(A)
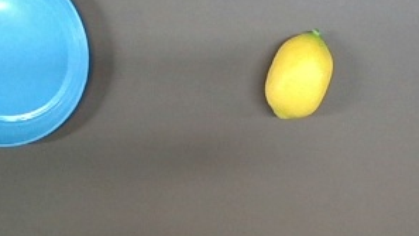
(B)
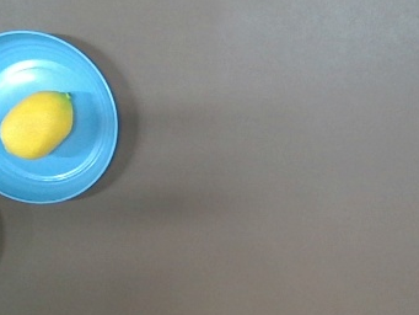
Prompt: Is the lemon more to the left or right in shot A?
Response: right

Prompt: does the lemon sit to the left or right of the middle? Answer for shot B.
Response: left

